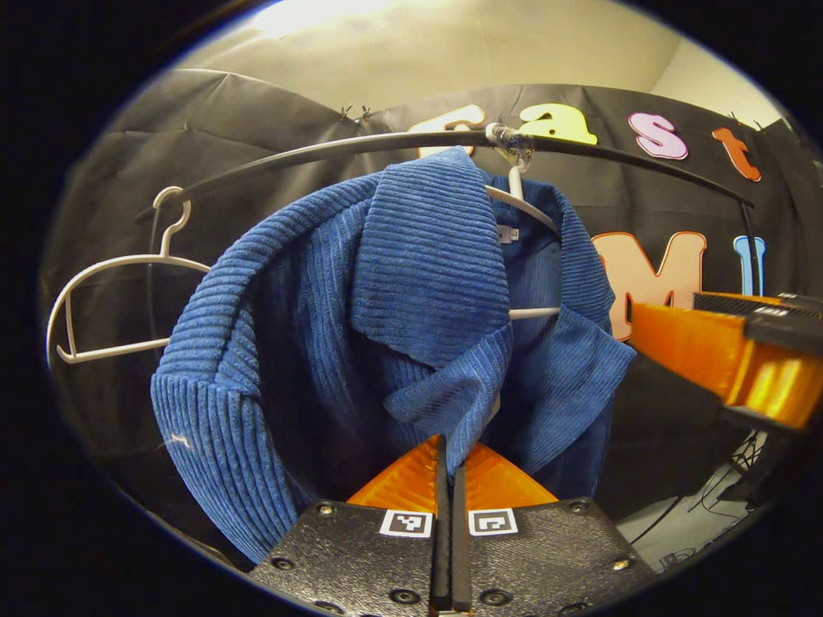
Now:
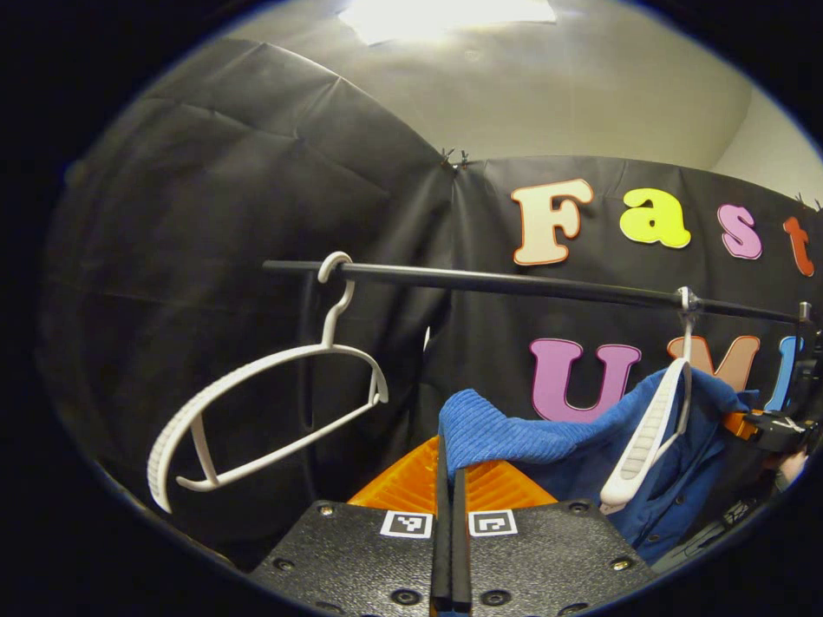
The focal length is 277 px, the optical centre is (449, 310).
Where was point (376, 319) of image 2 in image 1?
hidden
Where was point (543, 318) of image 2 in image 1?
hidden
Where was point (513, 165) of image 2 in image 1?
[410, 107]
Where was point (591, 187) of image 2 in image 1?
[484, 109]
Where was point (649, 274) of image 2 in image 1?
[553, 175]
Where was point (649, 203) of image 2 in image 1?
[547, 116]
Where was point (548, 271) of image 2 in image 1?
hidden
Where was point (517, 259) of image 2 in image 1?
hidden
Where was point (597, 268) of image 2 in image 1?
hidden
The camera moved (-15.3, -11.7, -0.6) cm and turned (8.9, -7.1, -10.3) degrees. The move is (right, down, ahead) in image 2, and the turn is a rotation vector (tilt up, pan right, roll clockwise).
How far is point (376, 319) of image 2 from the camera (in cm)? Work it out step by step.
In image 1: hidden, so can't triangulate
Depth by eye ≈ 67.7 cm
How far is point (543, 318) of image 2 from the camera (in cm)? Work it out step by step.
In image 1: hidden, so can't triangulate
Depth by eye ≈ 78.5 cm
